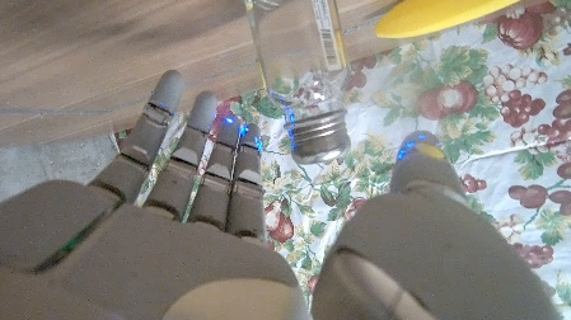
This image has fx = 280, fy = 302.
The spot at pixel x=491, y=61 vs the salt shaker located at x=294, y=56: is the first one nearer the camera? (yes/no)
no

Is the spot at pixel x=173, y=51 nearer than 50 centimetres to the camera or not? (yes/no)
yes

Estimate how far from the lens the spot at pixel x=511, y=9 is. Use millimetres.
approx. 515 millimetres

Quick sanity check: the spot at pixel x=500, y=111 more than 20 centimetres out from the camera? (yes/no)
yes

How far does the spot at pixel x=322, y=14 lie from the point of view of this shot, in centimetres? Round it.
approx. 14 centimetres

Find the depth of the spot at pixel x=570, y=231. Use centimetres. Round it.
approx. 57 centimetres

